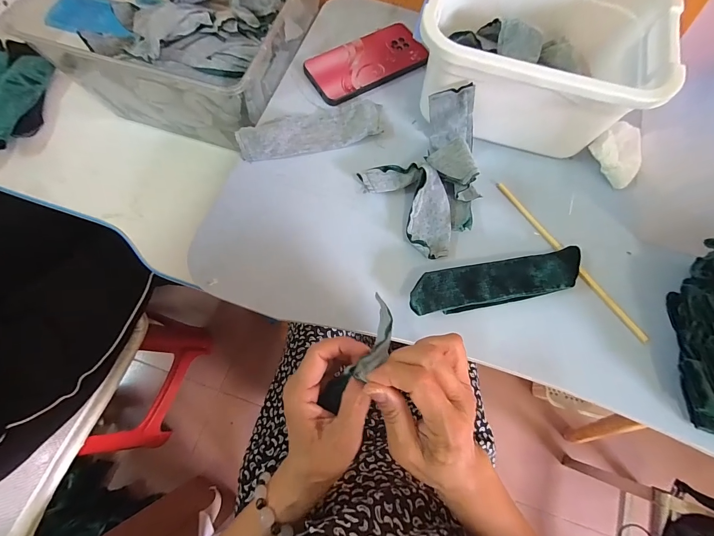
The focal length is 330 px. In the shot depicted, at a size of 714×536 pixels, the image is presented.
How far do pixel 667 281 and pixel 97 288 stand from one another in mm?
843

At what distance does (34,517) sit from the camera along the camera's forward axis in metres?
0.533

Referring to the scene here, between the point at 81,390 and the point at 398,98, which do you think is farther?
the point at 81,390

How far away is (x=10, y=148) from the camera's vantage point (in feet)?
1.531

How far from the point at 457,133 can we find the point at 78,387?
2.147ft

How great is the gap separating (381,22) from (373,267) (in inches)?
14.73

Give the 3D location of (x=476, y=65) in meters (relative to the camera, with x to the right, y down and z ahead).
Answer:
(0.114, -0.194, 0.316)

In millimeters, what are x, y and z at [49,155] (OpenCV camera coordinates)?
(-451, -165, 484)

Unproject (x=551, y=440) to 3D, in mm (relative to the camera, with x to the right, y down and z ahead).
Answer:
(541, 480, 917)

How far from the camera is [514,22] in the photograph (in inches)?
15.15

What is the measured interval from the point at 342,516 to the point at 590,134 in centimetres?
46.5

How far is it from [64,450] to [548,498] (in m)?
1.133

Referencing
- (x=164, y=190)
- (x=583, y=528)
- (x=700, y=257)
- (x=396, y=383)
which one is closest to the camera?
(x=396, y=383)

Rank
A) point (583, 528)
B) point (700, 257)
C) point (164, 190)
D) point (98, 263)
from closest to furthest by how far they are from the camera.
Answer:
point (700, 257) < point (164, 190) < point (98, 263) < point (583, 528)

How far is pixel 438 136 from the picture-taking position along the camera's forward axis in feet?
1.357

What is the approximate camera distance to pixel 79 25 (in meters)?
0.570

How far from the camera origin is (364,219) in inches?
15.26

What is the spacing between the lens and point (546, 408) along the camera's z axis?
93.3 cm

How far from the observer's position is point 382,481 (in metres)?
0.334

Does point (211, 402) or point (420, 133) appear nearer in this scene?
point (420, 133)

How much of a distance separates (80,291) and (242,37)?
50.1cm

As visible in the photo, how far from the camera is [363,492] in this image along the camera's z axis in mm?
315

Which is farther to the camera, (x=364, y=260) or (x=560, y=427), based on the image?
(x=560, y=427)
